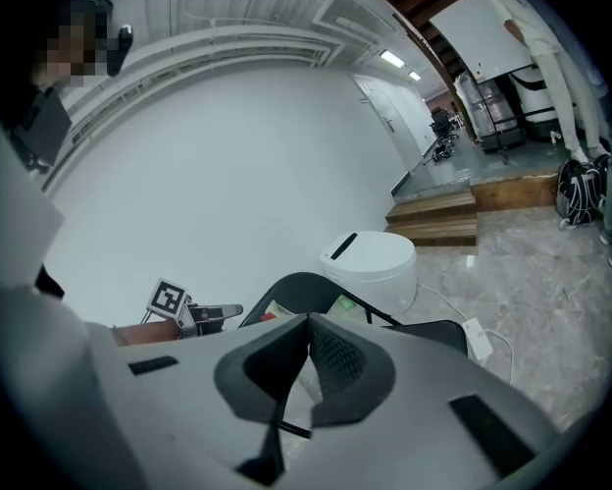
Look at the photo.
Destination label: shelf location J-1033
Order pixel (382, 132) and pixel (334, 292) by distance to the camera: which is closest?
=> pixel (334, 292)
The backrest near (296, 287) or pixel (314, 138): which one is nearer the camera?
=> the backrest near (296, 287)
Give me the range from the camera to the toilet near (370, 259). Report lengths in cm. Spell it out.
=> eighty-two centimetres
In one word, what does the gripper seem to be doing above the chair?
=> Reaching
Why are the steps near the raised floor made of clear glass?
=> They aren't glass; they look wooden.
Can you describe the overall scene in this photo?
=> A gripper with dark jaws points toward a black chair in an indoor room with a plain white wall and a grey tiled floor. A white toilet stands by the wall near some wooden steps that lead up to a raised area. Someone in light-coloured trousers stands on the right, near a backpack and a white board.
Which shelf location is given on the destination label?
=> The label gives shelf location J-1033.
